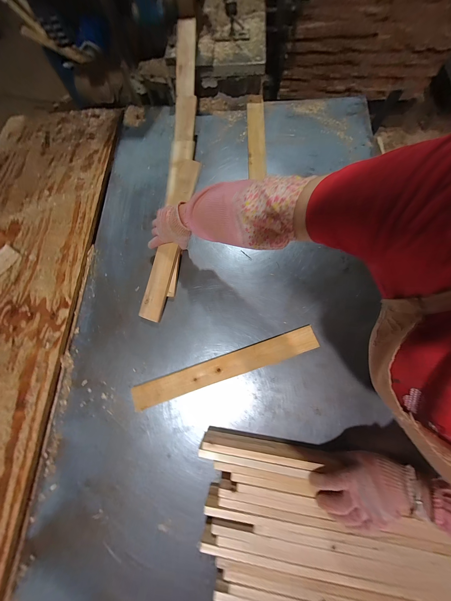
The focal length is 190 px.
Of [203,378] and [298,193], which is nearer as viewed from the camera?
[298,193]

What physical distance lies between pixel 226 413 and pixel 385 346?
39.0 centimetres

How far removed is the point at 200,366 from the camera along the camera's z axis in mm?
500

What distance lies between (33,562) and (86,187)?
0.99 meters

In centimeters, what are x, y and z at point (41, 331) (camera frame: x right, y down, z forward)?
(-51.4, 8.6, 53.0)

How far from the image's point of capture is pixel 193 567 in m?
0.41

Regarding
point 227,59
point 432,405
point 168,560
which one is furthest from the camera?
point 227,59

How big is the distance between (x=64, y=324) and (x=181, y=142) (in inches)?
25.90

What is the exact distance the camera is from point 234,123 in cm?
70.8

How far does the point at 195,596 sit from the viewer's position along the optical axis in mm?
398

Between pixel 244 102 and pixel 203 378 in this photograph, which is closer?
pixel 203 378

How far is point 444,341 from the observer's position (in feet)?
0.59

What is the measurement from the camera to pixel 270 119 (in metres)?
0.68

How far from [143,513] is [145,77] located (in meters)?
1.37

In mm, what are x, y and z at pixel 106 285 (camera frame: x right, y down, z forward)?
(-361, -46, 576)

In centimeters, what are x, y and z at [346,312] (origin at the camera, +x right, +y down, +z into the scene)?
(32.7, 3.1, 51.2)

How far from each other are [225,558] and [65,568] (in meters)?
0.36

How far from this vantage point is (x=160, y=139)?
689 millimetres

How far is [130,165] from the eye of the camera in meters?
0.70

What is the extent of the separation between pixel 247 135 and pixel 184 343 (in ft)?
2.48

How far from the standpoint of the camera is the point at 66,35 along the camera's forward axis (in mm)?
695

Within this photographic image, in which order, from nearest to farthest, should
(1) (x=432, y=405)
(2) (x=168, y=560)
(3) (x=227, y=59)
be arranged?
(1) (x=432, y=405) → (2) (x=168, y=560) → (3) (x=227, y=59)

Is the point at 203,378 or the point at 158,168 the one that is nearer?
the point at 203,378
